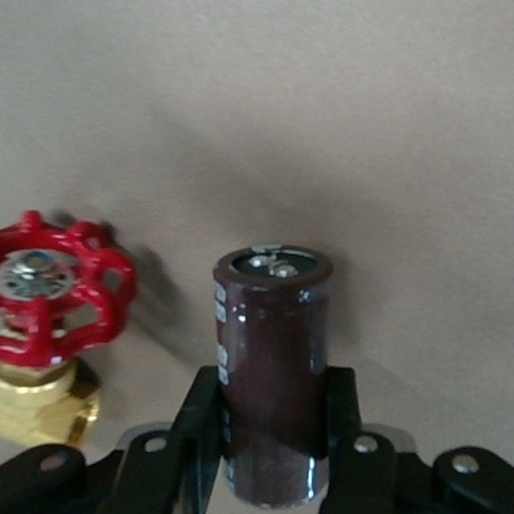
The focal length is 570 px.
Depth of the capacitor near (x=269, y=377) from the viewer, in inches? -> Looks like 5.4 inches.
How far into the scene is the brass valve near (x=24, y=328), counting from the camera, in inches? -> Looks like 5.5 inches.
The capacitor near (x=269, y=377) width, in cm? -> It measures about 2.8 centimetres.
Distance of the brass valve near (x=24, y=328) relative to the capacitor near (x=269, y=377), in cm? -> Approximately 6.1 centimetres.
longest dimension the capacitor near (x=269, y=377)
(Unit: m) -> Looks like 0.067 metres.
